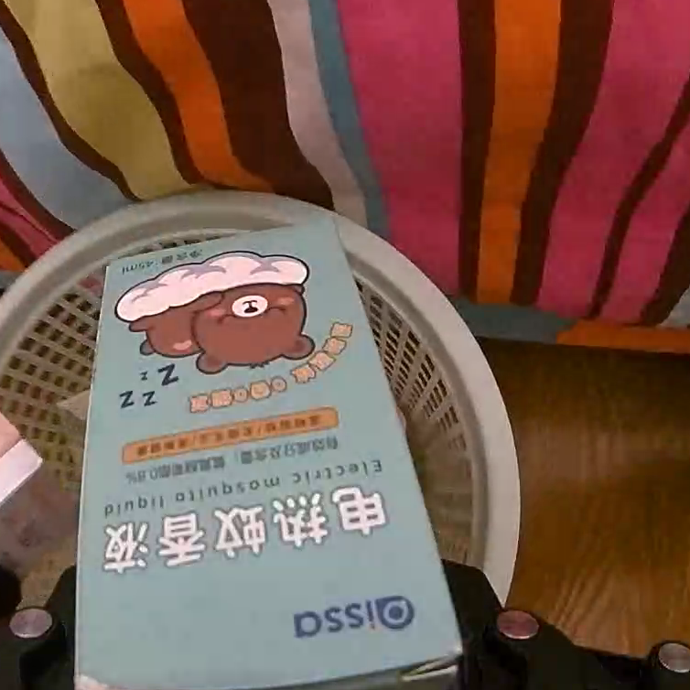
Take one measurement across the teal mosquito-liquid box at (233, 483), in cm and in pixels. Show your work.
Physical span ≈ 5.6 cm
Edges: (81, 505), (411, 459)
Apparent span = √((411 - 81)² + (505 - 459)²) = 333 px
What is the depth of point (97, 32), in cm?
12.5
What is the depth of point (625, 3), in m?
0.085
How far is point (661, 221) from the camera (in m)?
0.148
